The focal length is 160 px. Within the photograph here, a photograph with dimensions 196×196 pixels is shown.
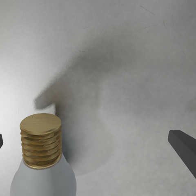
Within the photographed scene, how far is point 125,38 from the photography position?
10.8 centimetres

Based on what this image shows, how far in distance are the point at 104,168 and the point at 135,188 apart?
0.122 ft

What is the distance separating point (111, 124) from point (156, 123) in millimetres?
34

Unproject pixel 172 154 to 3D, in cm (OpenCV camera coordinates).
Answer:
(6.0, 4.7, 14.2)

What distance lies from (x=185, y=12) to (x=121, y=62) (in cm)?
4.6

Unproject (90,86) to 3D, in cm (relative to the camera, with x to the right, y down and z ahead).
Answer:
(-0.6, -0.8, 11.8)

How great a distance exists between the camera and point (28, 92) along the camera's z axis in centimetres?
11.7

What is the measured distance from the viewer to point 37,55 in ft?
0.354

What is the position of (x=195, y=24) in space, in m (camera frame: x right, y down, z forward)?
(0.059, -0.045, 0.107)

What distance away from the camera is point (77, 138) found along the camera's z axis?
0.435ft

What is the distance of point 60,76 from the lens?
0.114 m

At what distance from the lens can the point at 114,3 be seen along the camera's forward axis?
0.328ft

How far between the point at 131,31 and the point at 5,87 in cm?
9.5

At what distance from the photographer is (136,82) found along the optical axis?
0.389ft

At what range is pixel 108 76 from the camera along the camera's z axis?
0.116m

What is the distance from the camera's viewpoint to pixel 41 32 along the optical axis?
10.3cm
